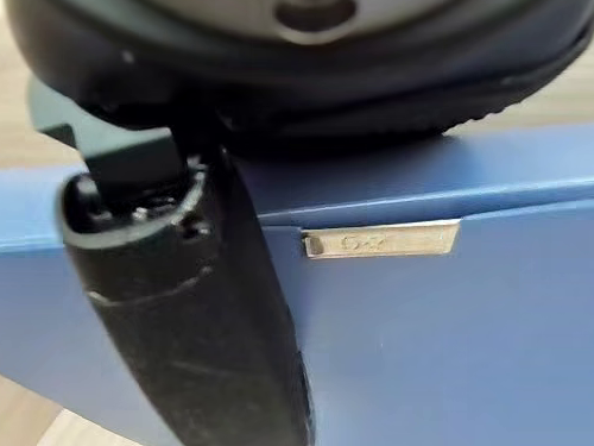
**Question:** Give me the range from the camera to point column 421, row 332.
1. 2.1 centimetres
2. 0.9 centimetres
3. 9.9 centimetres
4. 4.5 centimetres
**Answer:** 3

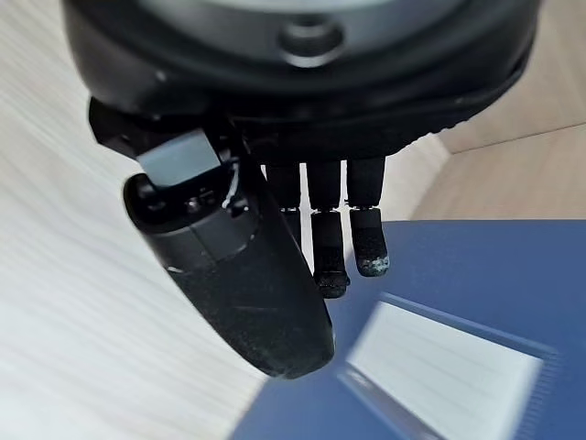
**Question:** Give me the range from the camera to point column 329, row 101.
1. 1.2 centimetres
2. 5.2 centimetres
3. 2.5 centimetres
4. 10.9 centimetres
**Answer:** 2

